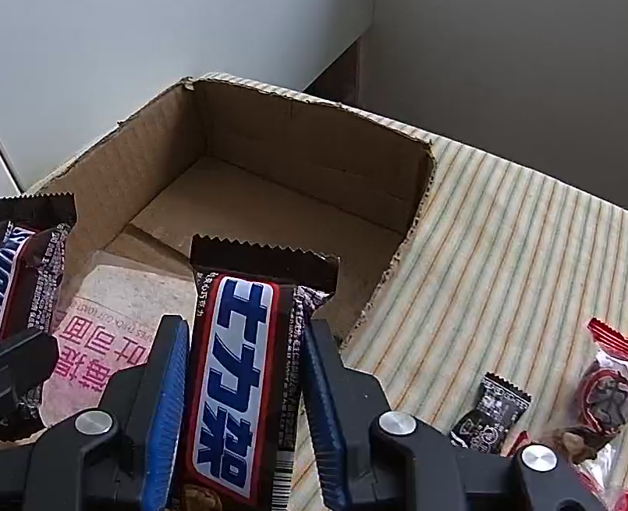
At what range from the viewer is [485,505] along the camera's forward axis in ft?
0.236

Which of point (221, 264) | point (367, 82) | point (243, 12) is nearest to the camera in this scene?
point (221, 264)

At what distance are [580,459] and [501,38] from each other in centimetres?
62.9

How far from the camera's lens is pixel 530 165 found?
29.73 inches

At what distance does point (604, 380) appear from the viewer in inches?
7.60

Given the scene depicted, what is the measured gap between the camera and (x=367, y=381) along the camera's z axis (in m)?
0.099

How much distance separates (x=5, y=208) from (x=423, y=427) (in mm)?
149

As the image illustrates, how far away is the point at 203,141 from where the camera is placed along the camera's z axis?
0.311 meters

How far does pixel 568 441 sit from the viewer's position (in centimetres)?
18.8

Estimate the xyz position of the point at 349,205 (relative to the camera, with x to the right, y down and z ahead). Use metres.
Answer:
(0.022, -0.029, 0.284)

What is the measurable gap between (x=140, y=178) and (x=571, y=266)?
0.887 ft

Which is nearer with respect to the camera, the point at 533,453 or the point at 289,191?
the point at 533,453

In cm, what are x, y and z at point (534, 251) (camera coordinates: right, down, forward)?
(13.6, 0.1, 27.3)

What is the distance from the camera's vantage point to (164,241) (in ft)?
0.886

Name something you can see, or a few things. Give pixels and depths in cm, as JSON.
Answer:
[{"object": "striped cloth", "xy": [509, 263], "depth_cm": 26.8}]

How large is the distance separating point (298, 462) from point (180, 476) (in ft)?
0.358

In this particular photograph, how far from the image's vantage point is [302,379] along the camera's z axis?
0.109m

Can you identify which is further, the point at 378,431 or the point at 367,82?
the point at 367,82
